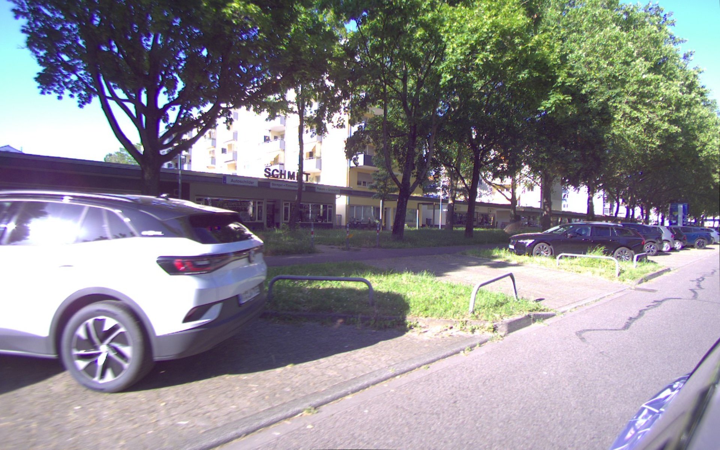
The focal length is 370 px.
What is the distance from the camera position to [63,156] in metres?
18.2

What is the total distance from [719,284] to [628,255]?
380cm

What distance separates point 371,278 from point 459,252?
672cm

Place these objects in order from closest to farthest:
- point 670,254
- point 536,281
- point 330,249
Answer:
point 536,281
point 330,249
point 670,254

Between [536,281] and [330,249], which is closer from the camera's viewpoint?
[536,281]

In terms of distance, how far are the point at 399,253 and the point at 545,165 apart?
1071 cm

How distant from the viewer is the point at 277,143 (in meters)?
43.6

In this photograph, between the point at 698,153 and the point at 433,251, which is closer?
the point at 433,251

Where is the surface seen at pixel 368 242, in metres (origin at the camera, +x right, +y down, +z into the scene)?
(0.57, 0.87, 15.47)

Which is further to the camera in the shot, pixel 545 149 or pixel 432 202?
pixel 432 202

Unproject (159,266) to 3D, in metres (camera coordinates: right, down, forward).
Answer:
(-1.61, 0.36, 3.05)

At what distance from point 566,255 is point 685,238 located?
1703 cm

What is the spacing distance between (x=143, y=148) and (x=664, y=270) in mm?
16382

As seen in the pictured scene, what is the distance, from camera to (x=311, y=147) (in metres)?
38.2

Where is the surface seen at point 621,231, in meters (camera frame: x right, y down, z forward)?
(9.74, 0.38, 13.59)

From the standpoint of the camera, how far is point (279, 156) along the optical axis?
4740 cm

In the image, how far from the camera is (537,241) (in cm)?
1368

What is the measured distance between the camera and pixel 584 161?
19.9m

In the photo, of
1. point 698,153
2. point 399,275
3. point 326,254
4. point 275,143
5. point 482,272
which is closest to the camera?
point 399,275

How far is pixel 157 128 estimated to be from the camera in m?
11.4

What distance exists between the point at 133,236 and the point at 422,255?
986 centimetres

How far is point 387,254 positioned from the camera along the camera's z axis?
12119 mm

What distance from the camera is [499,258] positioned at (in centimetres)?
1248
